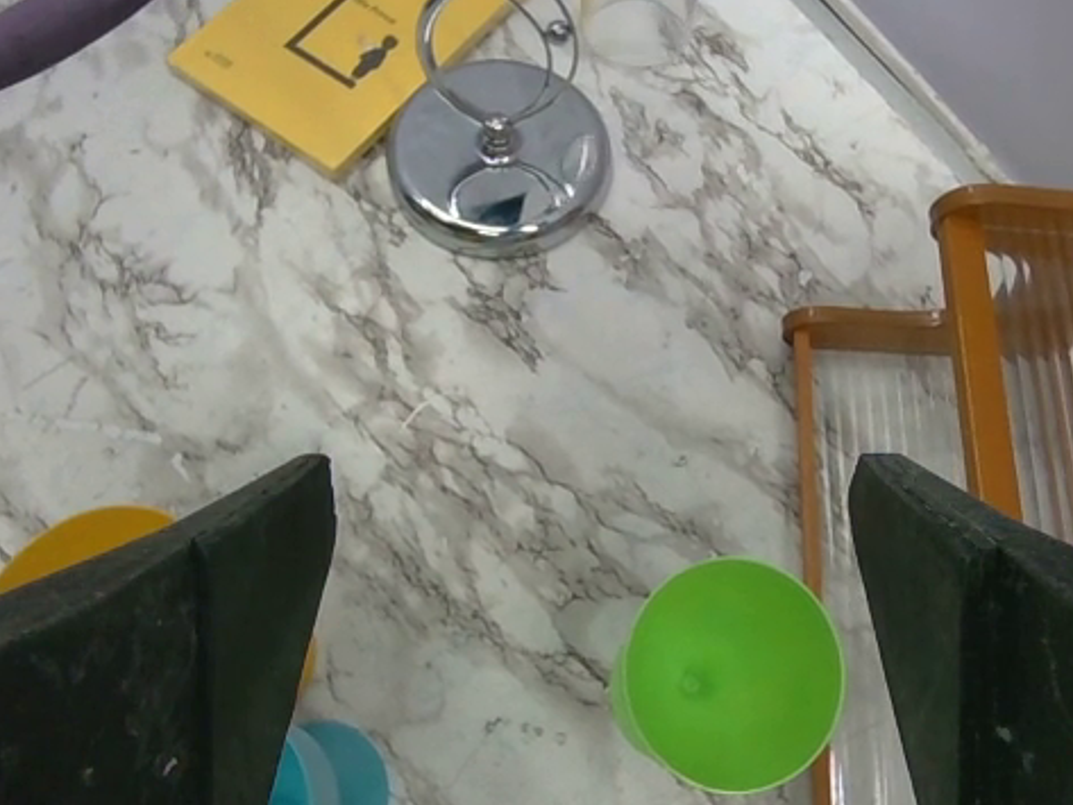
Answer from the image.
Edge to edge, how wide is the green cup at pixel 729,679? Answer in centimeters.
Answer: 8.2cm
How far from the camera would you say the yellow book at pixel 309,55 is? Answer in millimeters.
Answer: 603mm
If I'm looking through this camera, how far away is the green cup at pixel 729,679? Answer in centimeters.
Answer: 36.2cm
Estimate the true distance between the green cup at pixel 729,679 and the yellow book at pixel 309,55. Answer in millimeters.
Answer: 488mm
